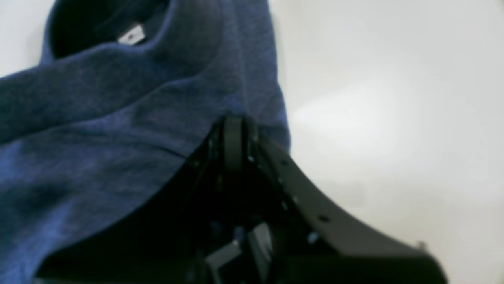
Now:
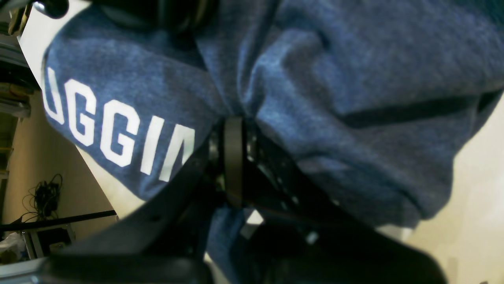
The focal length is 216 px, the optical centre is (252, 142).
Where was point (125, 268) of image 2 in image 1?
on the gripper
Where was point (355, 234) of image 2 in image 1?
on the gripper
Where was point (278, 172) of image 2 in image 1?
on the gripper
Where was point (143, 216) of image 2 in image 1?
on the gripper
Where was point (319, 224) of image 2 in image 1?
on the gripper
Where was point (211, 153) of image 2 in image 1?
on the gripper
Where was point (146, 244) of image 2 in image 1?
on the gripper
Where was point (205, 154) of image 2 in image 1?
on the gripper
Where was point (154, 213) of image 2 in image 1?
on the gripper
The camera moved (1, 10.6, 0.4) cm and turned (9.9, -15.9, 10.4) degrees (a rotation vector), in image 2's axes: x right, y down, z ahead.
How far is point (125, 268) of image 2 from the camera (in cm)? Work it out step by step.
Same point in image 1: it moves with the camera, so can't triangulate
Estimated depth ≈ 3.7 cm
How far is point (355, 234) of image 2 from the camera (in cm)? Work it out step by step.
Same point in image 1: it moves with the camera, so can't triangulate
Estimated depth ≈ 5.2 cm
